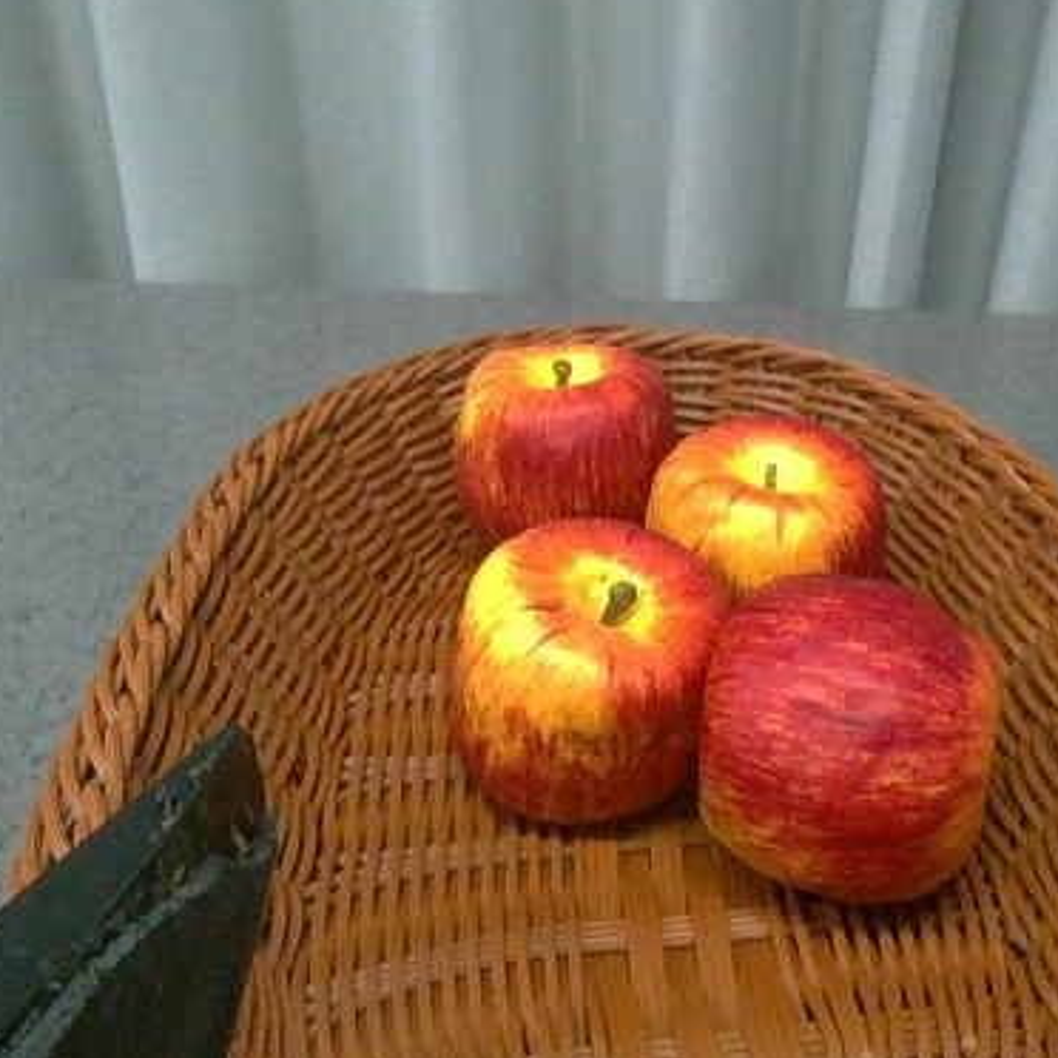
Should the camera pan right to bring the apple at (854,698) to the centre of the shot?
Yes
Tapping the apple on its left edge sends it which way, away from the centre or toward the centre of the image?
Away from the centre
